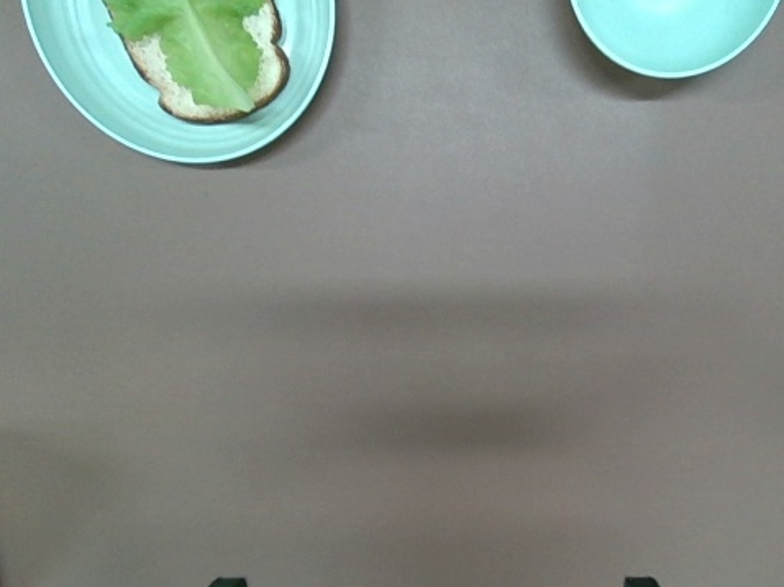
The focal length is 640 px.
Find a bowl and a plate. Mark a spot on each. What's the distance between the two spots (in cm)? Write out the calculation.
Bowl: pixel (671, 15), depth ≈ 41.4 cm
Plate: pixel (84, 56), depth ≈ 42.1 cm
Gap in the image plane ≈ 39.1 cm
Depth gap = 42.1 − 41.4 = 0.7 cm
Total distance = √(gap in the image plane² + depth gap²) = √(39.1² + 0.7²) = 39.1 cm
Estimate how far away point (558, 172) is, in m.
0.456
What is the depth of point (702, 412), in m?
0.506
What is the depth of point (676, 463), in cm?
51.8
